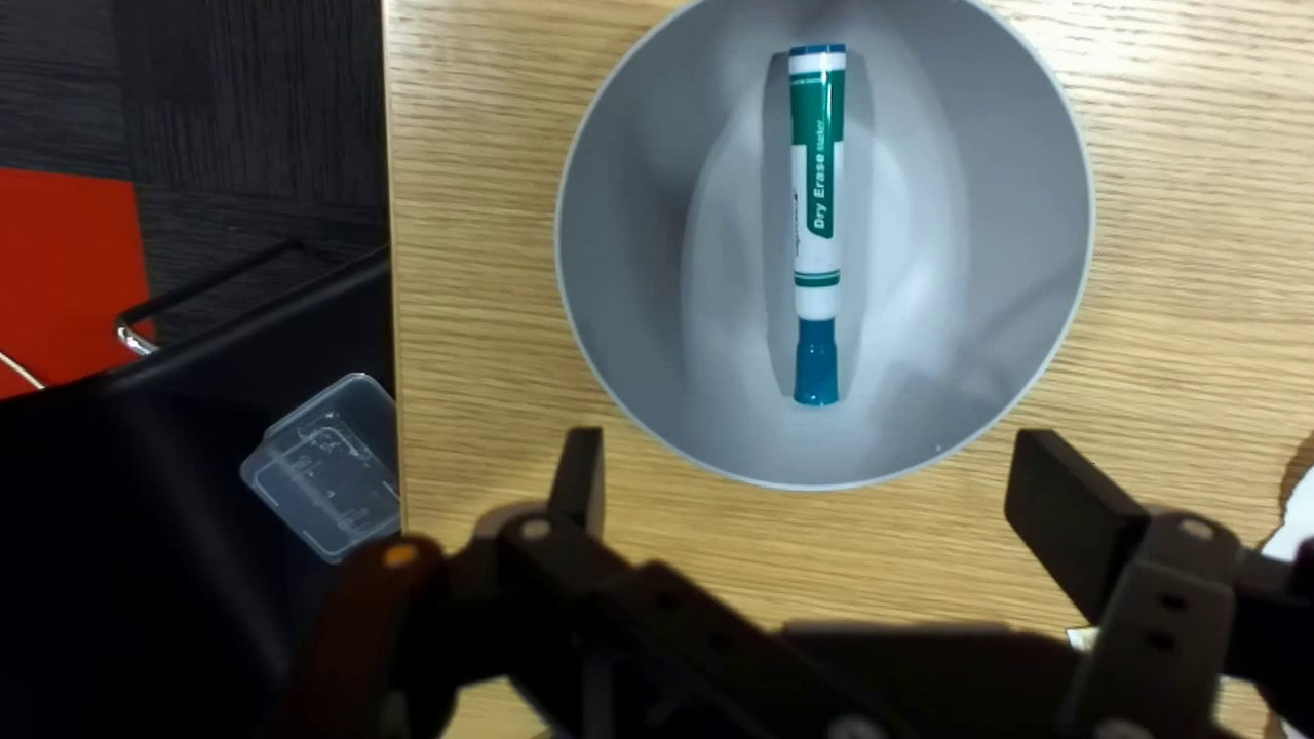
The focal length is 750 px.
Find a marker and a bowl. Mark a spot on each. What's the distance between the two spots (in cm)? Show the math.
Marker: pixel (819, 203), depth: about 26.9 cm
Bowl: pixel (638, 257), depth: about 29.0 cm
Offset in the image plane: about 6.7 cm
Depth offset = 29.0 - 26.9 = 2.1 cm
Distance = sqrt(offset in the image plane^2 + depth offset^2) = sqrt(6.7^2 + 2.1^2) = 7.0 cm
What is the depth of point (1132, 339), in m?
0.309
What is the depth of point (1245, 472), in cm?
32.3
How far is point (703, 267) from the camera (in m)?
0.312
